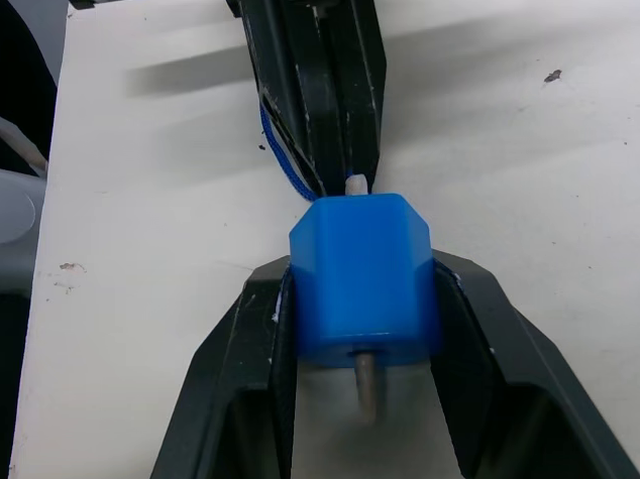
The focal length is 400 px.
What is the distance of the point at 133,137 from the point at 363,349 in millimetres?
95

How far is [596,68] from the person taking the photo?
0.399 ft

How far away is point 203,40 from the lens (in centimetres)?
13.6

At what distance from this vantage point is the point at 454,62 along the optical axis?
0.407ft

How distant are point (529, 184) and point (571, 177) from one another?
0.039ft

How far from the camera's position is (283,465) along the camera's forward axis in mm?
66

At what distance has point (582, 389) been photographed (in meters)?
0.06

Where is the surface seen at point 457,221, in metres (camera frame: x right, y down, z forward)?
(0.035, -0.005, 0.101)

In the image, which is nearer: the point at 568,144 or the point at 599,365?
the point at 599,365

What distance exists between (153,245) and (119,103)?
5.6 cm

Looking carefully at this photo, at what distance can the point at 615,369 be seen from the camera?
0.08 metres

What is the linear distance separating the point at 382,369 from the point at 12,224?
29.9 centimetres

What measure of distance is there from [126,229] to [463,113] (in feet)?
0.33

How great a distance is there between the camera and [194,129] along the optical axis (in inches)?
4.71

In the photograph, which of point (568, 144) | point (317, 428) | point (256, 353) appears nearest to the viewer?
point (256, 353)

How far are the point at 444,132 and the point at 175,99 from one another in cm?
8.4

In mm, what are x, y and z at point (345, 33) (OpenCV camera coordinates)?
(6, -48, 93)

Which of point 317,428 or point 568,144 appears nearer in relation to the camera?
point 317,428

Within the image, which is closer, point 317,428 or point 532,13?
point 317,428

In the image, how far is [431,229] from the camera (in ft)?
0.33

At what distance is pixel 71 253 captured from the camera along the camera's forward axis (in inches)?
4.12

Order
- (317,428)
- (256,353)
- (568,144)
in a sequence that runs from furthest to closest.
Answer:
(568,144)
(317,428)
(256,353)

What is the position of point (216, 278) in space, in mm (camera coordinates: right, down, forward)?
(-26, 10, 98)
